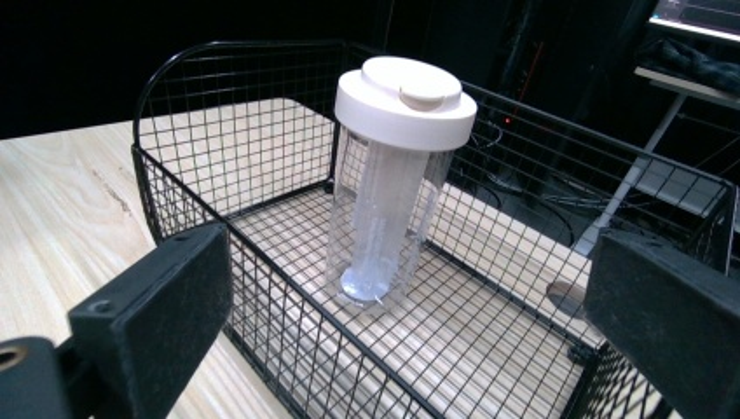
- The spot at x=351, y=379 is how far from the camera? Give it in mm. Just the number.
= 254
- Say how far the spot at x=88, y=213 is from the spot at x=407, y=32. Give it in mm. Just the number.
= 1474
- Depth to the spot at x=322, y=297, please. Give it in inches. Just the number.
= 12.1
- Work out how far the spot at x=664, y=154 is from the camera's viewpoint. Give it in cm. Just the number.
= 155.7
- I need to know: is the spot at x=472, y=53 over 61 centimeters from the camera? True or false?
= True.
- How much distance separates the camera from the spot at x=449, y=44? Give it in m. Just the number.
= 1.530
